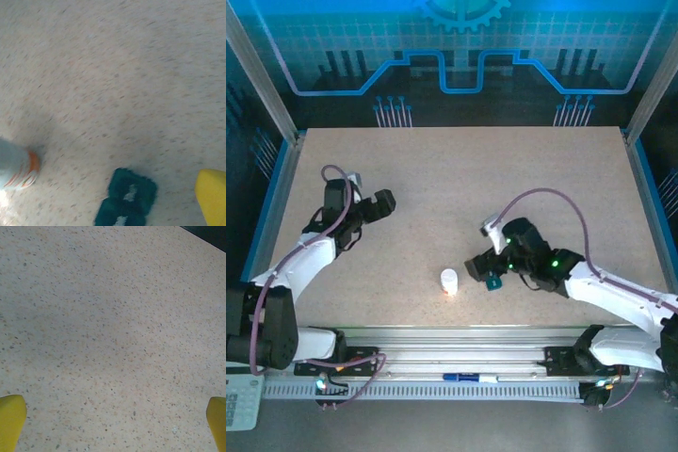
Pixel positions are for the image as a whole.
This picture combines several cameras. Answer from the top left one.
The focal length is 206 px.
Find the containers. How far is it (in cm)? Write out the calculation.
Location: (127, 202)
Opposite edges: (107, 196), (148, 213)
Size in the image = sqrt((148 - 107)^2 + (213 - 196)^2) = 44 px
Real size ≈ 3.7 cm
Distance = focal length * real size / size in the image = 206 * 3.7 / 44 = 17.3 cm
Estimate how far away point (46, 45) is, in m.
0.284
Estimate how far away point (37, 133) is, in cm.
23.8
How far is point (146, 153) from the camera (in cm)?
21.1
